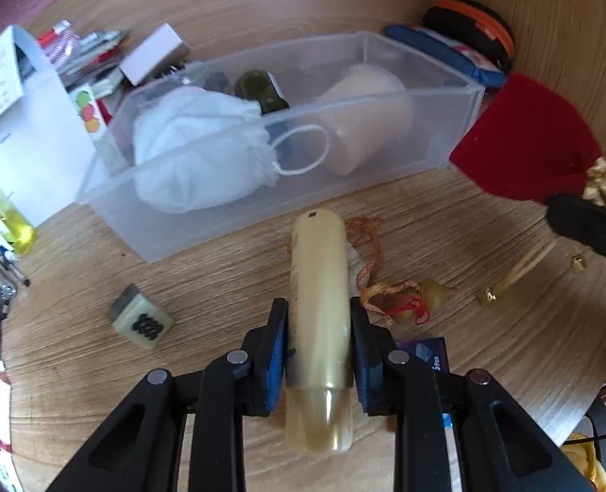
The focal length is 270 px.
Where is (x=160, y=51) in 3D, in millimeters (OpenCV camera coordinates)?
(-155, -201, 199)

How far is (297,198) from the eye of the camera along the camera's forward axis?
0.17m

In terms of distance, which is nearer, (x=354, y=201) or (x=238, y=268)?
(x=238, y=268)

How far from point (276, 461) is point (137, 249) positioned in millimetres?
147

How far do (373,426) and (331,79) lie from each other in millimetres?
302

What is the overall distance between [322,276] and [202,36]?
13.73 inches

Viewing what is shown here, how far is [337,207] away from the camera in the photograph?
17.7cm

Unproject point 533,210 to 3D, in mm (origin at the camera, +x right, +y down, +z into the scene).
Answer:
(188, -28, 159)

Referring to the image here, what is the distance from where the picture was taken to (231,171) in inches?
5.21

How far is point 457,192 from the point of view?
0.579ft

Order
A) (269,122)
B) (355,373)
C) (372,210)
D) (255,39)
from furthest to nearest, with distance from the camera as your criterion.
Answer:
(255,39), (372,210), (269,122), (355,373)

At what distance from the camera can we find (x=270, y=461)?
3.78 inches

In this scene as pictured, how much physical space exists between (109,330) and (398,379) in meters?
0.17

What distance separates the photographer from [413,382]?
0.208 feet

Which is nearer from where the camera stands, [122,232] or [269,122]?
[269,122]

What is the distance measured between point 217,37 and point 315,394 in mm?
387

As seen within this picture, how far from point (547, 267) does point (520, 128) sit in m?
0.11

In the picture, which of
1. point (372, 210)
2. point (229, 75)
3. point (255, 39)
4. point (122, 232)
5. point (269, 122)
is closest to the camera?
point (269, 122)

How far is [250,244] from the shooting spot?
0.17 metres

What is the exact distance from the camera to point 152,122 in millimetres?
158

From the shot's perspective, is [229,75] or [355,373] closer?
[355,373]

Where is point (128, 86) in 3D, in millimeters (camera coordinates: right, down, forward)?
(-201, -176, 216)

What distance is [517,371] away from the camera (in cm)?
10.1
